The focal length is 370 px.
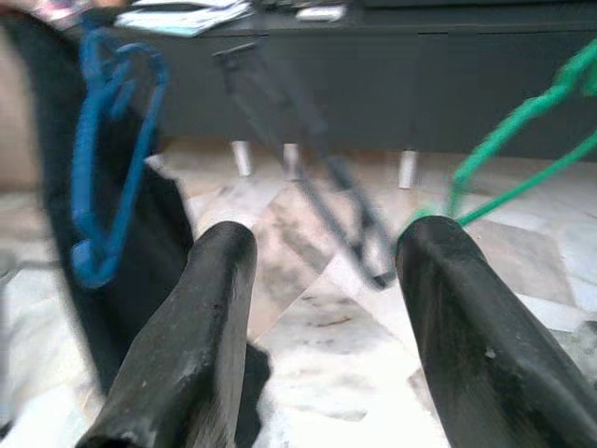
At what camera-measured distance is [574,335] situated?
2.781ft

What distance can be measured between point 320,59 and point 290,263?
0.547 metres

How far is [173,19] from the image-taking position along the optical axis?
95.1cm

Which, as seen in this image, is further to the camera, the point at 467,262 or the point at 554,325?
the point at 554,325

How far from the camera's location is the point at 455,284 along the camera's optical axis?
7.2cm

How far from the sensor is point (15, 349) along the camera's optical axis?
3.107 feet

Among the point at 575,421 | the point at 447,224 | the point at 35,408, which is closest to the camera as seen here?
the point at 575,421

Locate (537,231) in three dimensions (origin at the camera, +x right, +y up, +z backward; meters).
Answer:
(0.687, -0.011, -1.079)

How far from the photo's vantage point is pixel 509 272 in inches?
38.91

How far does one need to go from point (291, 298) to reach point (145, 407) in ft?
3.074

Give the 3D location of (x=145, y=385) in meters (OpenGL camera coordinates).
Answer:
(-0.027, -0.028, -0.066)

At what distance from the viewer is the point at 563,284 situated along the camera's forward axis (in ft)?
3.122

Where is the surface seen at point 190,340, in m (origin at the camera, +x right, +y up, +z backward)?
(-0.018, -0.019, -0.062)

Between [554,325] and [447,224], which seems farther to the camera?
[554,325]

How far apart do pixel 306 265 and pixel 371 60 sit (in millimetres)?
559

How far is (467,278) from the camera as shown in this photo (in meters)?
0.072

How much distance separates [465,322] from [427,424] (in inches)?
31.58

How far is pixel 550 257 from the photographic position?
1.012 m

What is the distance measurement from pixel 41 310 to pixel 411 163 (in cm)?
116.1

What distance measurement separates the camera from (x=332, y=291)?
39.01 inches

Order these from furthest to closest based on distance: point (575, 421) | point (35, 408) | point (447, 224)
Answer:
point (35, 408), point (447, 224), point (575, 421)

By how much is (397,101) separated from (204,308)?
99.9 cm
